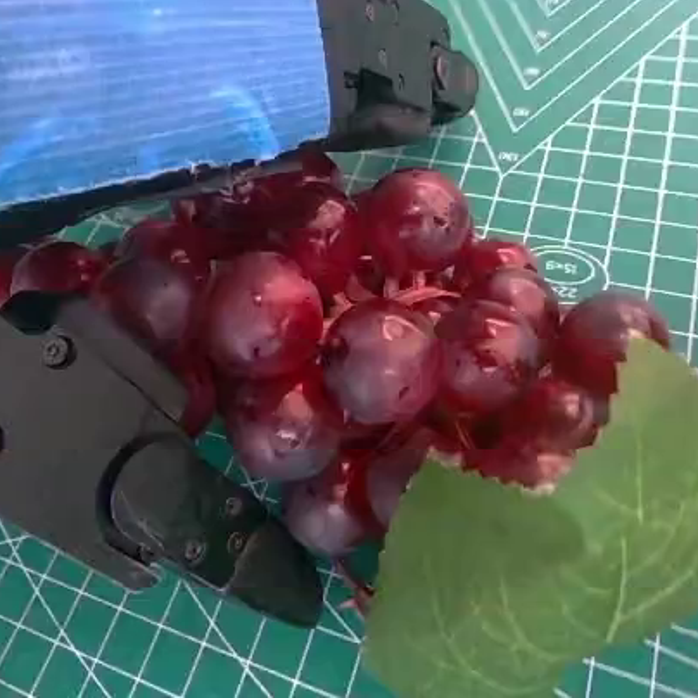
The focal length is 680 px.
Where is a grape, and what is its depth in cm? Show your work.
Position in the image: (361, 337)
Edges: (380, 299), (380, 424)
Apparent span = 424 − 299 = 125 px
Physical span ≈ 2.0 cm
Depth = focal length × physical span ÷ apparent span = 680 × 2.0 ÷ 125 = 10.9 cm
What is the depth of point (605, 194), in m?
0.17
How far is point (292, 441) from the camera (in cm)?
10.9
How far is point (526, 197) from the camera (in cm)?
16.9
